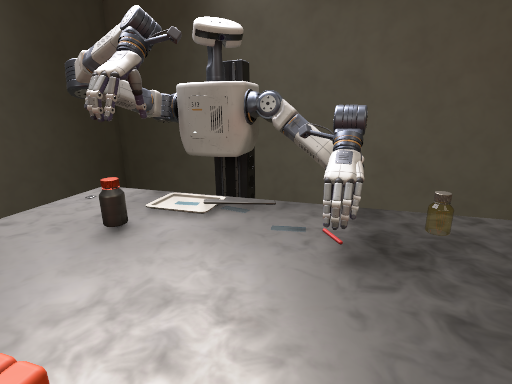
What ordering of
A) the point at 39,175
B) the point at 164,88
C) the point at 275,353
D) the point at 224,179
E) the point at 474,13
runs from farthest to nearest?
1. the point at 164,88
2. the point at 39,175
3. the point at 474,13
4. the point at 224,179
5. the point at 275,353

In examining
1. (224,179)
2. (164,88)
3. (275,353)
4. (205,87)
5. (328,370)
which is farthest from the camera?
(164,88)

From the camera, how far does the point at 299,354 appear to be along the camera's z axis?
0.361 m

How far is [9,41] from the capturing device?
80.97 inches

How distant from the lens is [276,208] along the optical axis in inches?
34.77

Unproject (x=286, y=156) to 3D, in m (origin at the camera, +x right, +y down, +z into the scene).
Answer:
(0.267, -0.311, 2.610)

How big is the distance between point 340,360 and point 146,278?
344mm

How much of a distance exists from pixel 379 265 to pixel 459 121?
2.115 m

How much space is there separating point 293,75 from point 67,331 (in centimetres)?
237.6

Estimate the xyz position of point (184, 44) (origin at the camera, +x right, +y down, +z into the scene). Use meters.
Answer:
(-0.630, -1.299, 2.628)

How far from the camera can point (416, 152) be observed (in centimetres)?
228.9

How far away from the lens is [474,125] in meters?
2.129

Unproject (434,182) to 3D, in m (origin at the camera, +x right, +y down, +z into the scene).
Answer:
(1.379, -0.073, 2.305)

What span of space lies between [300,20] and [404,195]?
159.7cm

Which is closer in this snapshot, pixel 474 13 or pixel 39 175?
pixel 474 13

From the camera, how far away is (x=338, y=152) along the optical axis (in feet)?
2.090

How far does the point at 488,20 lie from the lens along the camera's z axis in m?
1.955

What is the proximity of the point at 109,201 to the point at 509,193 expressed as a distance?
8.640ft

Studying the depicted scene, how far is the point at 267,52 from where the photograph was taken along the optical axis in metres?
2.431

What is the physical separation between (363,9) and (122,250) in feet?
7.693

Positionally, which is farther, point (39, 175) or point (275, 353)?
point (39, 175)

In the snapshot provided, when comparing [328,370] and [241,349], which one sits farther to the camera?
[241,349]

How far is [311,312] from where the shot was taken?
43.5cm
